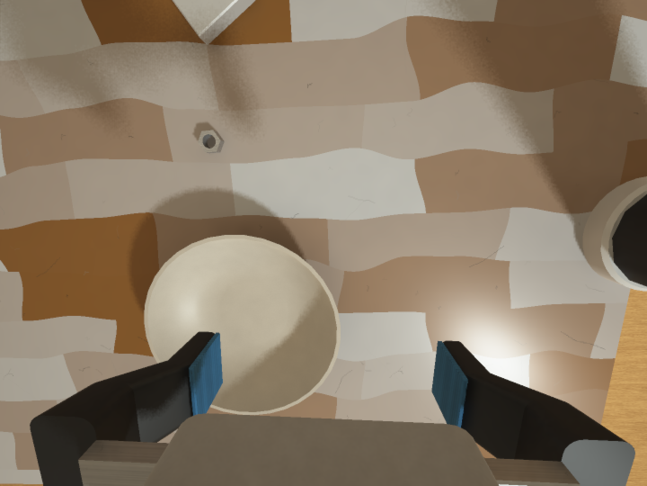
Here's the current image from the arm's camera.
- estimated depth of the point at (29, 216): 10.0 inches
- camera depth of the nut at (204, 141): 9.0 inches
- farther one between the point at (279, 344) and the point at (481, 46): the point at (279, 344)
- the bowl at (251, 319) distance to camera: 10.4 inches
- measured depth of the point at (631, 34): 8.1 inches
